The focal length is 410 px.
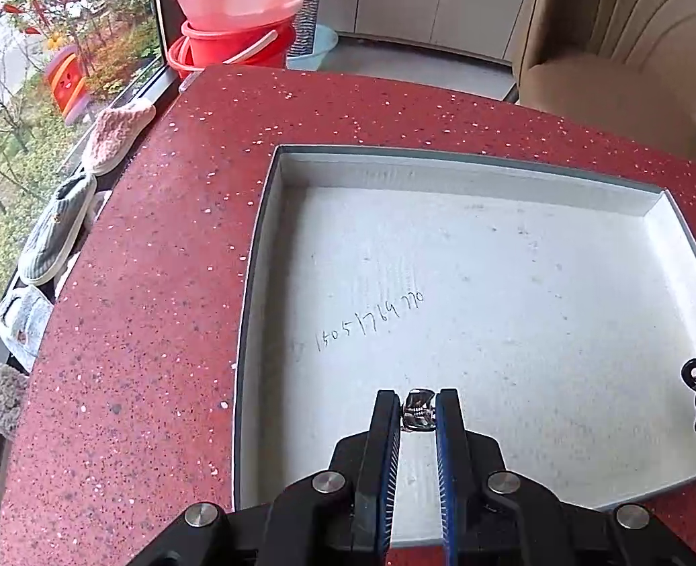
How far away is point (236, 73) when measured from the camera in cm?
35.6

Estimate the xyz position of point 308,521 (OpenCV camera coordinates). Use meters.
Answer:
(-0.009, 0.042, 0.065)

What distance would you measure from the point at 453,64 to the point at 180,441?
1.62m

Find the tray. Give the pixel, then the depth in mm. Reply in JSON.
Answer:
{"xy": [253, 307], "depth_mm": 192}

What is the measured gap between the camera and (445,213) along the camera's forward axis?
26.0cm

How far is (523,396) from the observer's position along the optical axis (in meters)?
0.20

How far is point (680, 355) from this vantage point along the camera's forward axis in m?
0.21

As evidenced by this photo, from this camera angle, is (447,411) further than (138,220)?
No

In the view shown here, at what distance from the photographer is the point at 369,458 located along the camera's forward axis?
0.284 feet

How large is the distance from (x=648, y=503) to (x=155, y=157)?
1.326 feet

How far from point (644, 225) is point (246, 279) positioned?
29.3 centimetres

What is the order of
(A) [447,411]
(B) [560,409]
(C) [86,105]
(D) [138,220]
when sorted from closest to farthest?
(A) [447,411] → (B) [560,409] → (D) [138,220] → (C) [86,105]

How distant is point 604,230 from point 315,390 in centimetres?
23.4

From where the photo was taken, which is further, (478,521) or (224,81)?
(224,81)

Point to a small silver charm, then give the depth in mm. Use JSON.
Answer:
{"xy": [417, 408], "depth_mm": 122}

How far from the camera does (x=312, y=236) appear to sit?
247 mm

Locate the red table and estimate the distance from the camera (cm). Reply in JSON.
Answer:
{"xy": [145, 307], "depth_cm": 22.2}

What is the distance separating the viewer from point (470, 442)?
0.09 metres

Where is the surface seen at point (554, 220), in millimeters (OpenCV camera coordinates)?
(144, -46, 264)

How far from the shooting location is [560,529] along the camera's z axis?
56mm
